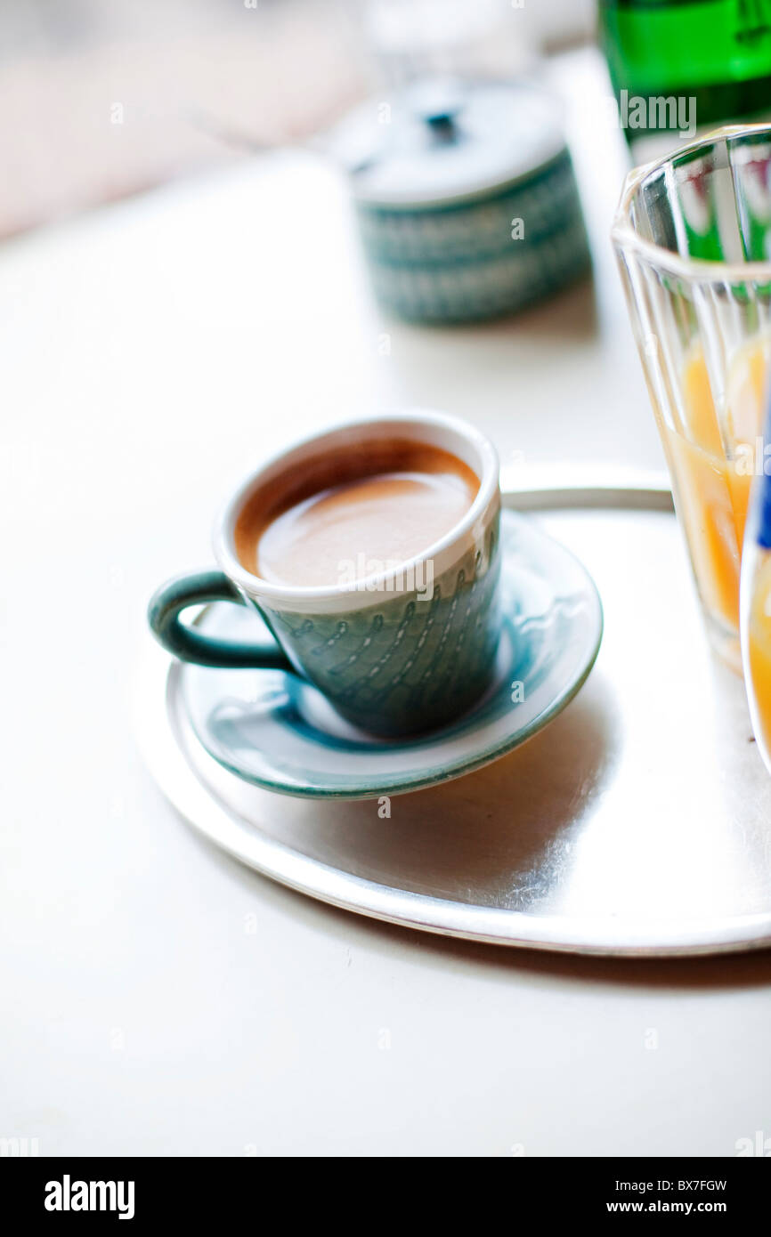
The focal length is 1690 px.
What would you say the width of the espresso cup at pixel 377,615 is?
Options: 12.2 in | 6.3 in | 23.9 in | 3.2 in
3.2 in
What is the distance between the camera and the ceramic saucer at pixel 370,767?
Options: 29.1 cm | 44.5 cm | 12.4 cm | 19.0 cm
44.5 cm
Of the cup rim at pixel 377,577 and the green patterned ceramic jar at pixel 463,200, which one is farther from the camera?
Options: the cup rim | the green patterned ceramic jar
the green patterned ceramic jar
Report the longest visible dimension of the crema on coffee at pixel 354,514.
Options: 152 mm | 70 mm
70 mm
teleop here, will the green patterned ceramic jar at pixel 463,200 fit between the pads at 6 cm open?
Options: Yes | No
No
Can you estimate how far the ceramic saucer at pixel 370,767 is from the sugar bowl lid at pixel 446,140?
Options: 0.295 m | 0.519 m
0.295 m
